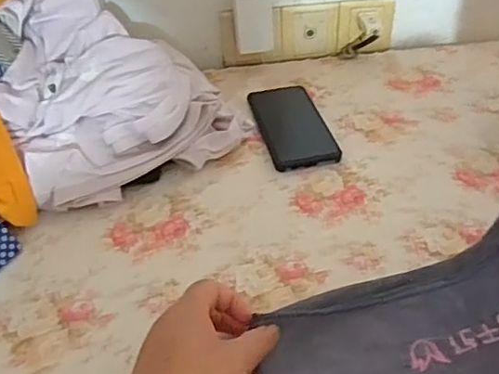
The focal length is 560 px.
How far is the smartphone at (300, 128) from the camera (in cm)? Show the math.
Edge pixels: (277, 88), (311, 166)
True size across the view: about 10.2 cm
Size in the image = sqrt((311 - 277)^2 + (166 - 88)^2) = 85 px
Depth = focal length * true size / size in the image = 560 * 10.2 / 85 = 67.2 cm
